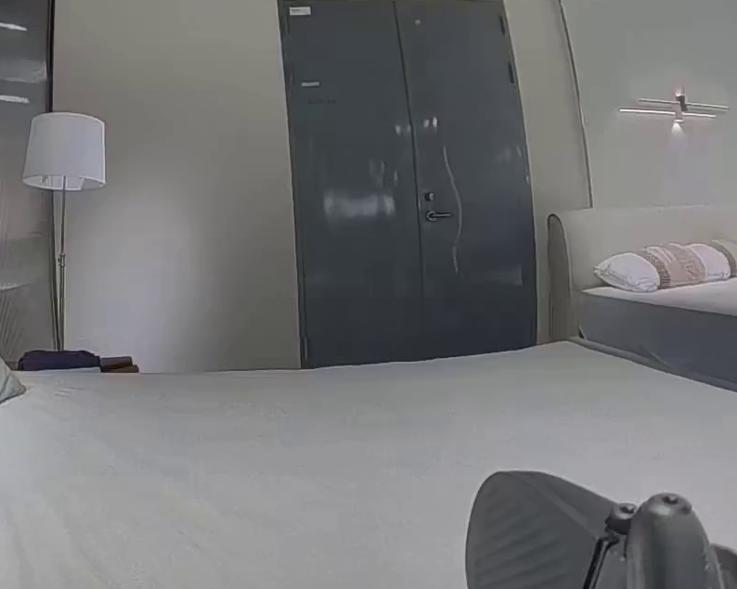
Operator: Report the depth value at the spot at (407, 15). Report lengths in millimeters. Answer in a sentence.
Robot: The z-distance from the camera to the spot at (407, 15) is 2916 mm.
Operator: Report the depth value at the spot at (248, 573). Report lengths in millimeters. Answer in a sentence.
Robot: The z-distance from the camera to the spot at (248, 573) is 449 mm.
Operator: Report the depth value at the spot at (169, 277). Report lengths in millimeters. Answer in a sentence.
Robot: The z-distance from the camera to the spot at (169, 277) is 2732 mm.
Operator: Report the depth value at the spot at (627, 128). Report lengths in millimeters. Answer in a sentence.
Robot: The z-distance from the camera to the spot at (627, 128) is 3227 mm.
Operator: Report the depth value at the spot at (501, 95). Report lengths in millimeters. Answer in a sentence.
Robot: The z-distance from the camera to the spot at (501, 95) is 3062 mm.
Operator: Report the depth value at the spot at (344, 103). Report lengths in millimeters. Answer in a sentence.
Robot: The z-distance from the camera to the spot at (344, 103) is 2881 mm.
